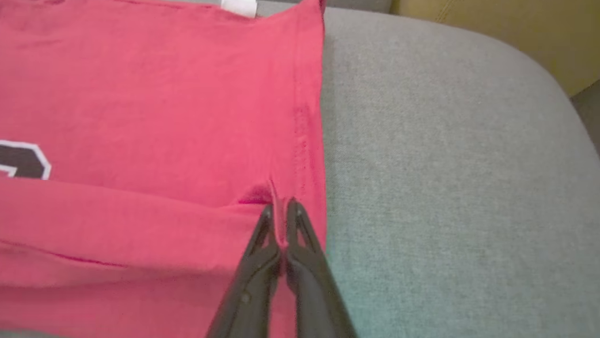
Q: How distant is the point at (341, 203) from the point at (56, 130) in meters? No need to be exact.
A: 0.16 m
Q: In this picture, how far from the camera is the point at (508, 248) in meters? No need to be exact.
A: 0.17 m
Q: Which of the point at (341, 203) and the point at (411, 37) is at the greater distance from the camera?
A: the point at (411, 37)
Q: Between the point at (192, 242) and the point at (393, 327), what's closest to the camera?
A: the point at (192, 242)
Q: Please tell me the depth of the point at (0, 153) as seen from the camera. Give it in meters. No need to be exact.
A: 0.13 m
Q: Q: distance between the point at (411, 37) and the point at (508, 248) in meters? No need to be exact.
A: 0.17 m
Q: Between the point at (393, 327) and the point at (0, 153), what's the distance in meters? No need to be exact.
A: 0.22 m
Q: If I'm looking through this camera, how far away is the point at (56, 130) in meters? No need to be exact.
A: 0.14 m
